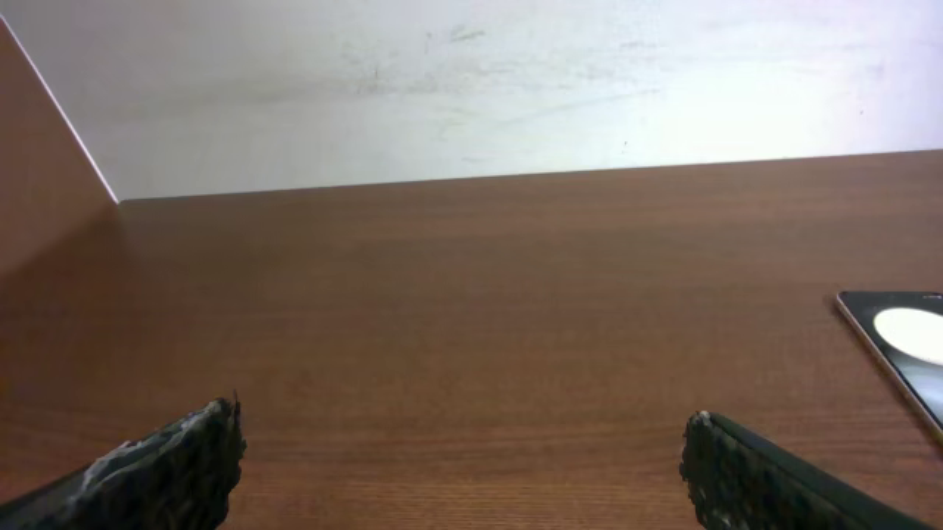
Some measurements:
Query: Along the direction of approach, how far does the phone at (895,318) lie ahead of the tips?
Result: 0.214 metres.
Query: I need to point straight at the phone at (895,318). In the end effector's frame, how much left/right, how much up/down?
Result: 0.299 metres to the right / 0.109 metres down.
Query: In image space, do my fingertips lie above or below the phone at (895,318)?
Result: Below.
